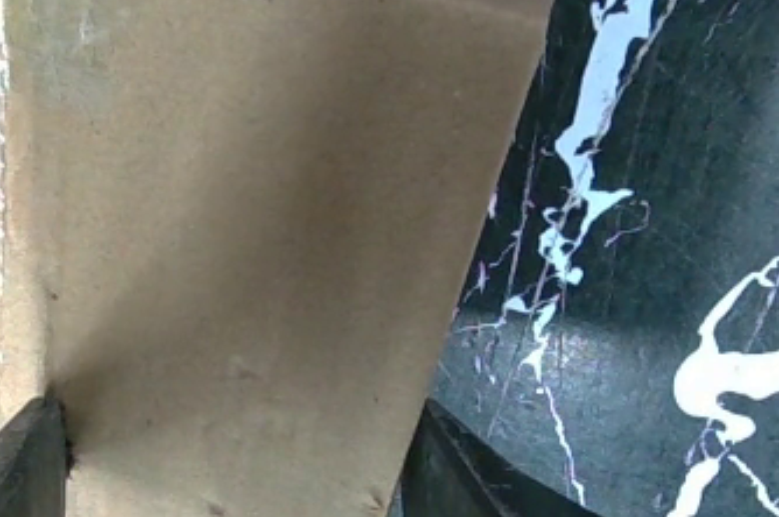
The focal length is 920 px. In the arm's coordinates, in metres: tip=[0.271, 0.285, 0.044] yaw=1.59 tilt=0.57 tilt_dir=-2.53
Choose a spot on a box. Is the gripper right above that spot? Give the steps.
Box: pixel (157, 133)
Spot straight below the gripper: (245, 426)
Error right in the picture ≈ -0.004 m
Error up in the picture ≈ 0.052 m
Picture right, in the arm's axes = (cos(yaw), sin(yaw)) = (cos(1.59), sin(1.59)) = (-0.019, 1.000)
Picture up, in the arm's axes = (-sin(yaw), cos(yaw)) = (-1.000, -0.019)
Move = error right * picture right + error up * picture up = -0.004 * (-0.019, 1.000) + 0.052 * (-1.000, -0.019) = (-0.052, -0.005) m
Goal = tip + move = (0.271, 0.285) + (-0.052, -0.005) = (0.219, 0.280) m
Length of the move = sqrt((-0.052)^2 + (-0.005)^2) = 0.052 m
Lined up (within 0.02 m)? 0.052 >= 0.02, so no
